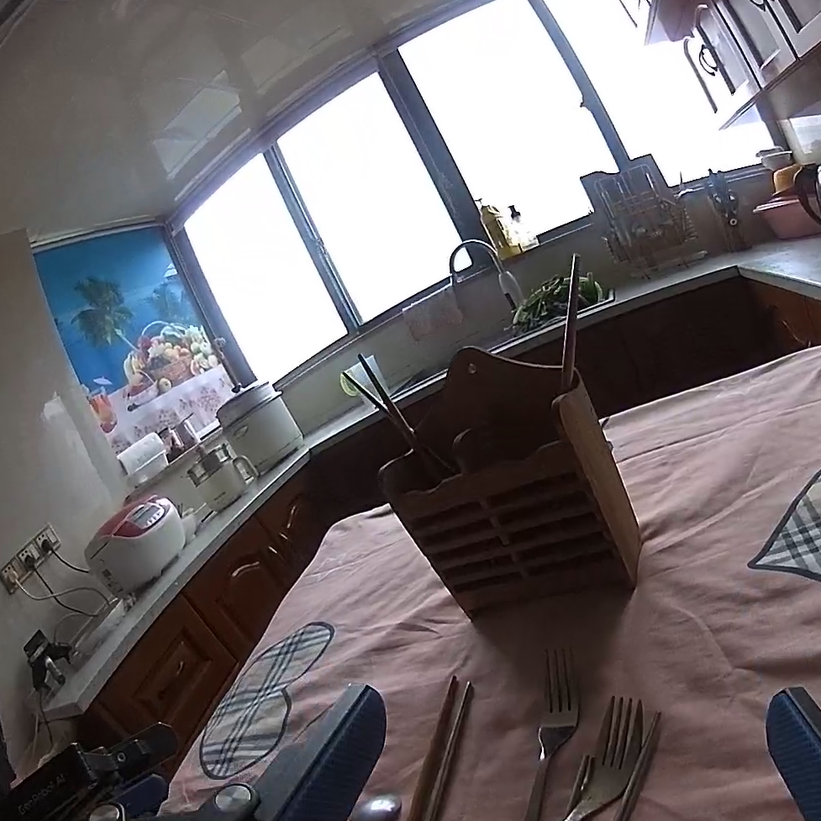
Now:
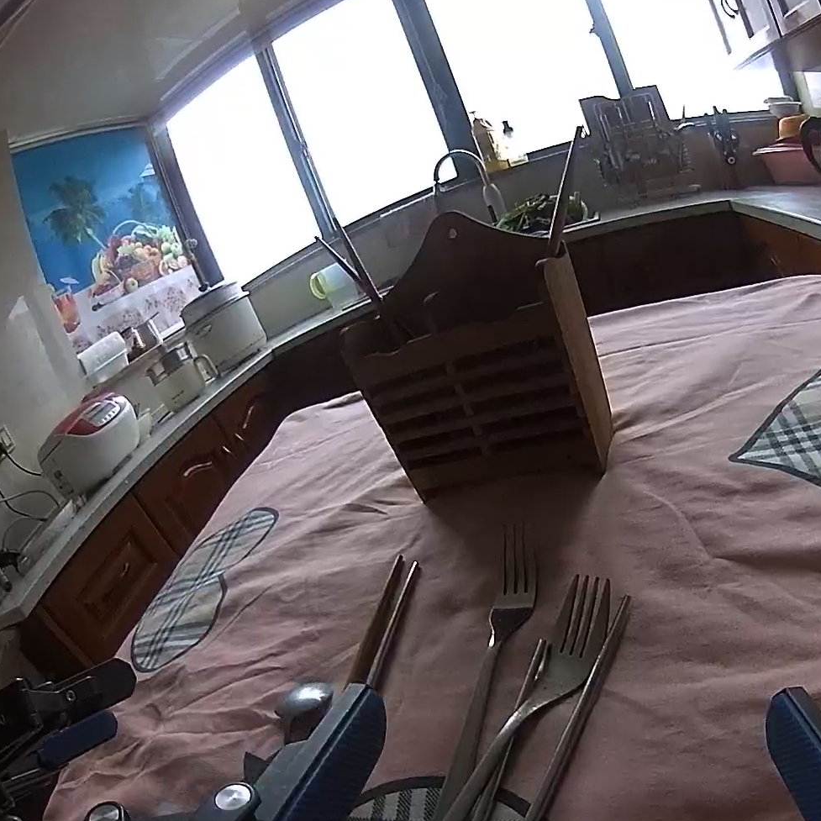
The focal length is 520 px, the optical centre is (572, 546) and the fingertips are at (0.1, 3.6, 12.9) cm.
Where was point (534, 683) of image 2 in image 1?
[580, 793]
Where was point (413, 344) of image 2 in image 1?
[448, 483]
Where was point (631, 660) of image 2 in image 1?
[663, 770]
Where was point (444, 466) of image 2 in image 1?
[486, 589]
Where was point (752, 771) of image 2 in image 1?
out of view
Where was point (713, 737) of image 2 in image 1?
out of view
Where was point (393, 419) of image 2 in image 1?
[436, 549]
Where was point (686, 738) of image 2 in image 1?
out of view
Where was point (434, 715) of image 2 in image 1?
out of view
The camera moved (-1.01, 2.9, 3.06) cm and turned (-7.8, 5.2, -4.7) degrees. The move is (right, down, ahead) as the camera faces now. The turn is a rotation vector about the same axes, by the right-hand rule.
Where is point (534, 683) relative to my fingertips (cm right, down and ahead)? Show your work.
In image 1: (580, 793)
Lens distortion: too large to triangulate
Depth by eye: about 21.9 cm
Right of the camera = (x - centre x) * depth / focal length = (534 - 572) * 21.9 / 520 = -1.6 cm
Down from the camera = (y - centre y) * depth / focal length = (683 - 546) * 21.9 / 520 = 5.8 cm
Offset = (right, down, depth) - fingertips = (-1.6, 5.8, 21.9) - (0.1, 3.6, 12.9) = (-1.7, 2.2, 9.0) cm
Between the fingers? no
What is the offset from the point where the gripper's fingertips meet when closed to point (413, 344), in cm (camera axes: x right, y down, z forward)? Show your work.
In image 1: (448, 483)
Lens distortion: too large to triangulate
Depth by eye: about 29.1 cm
Right of the camera: about -9.7 cm
Down from the camera: about -12.4 cm
Offset = (right, down, depth) - fingertips = (-9.7, -12.4, 29.1) - (0.1, 3.6, 12.9) = (-9.8, -16.0, 16.2) cm
Between the fingers? no
